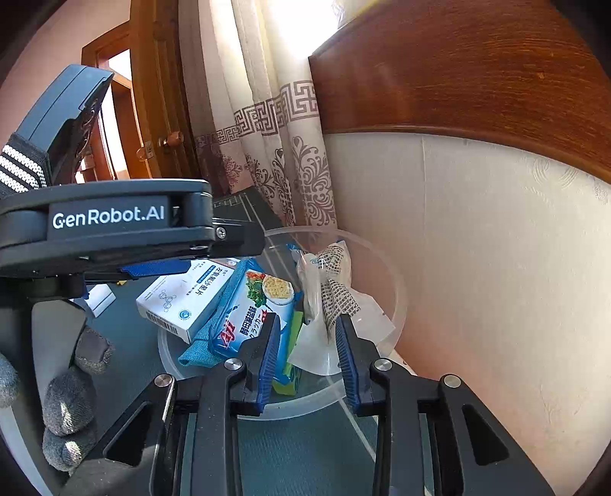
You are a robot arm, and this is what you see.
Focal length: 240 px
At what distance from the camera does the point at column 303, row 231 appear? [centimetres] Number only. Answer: 29.1
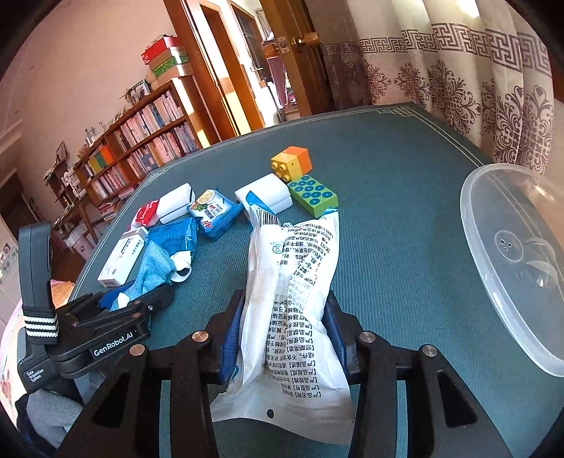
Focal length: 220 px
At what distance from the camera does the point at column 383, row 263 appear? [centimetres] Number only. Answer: 15.8
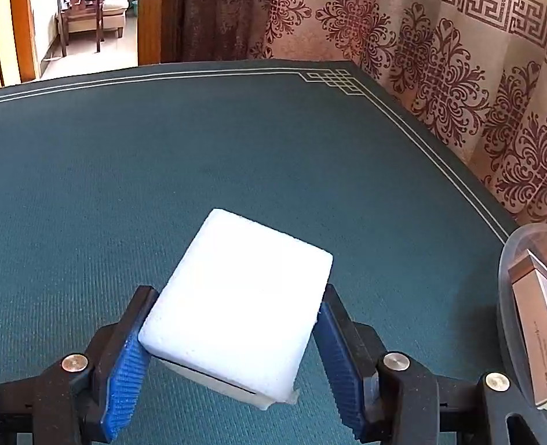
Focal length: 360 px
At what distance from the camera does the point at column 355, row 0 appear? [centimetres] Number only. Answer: 53.7
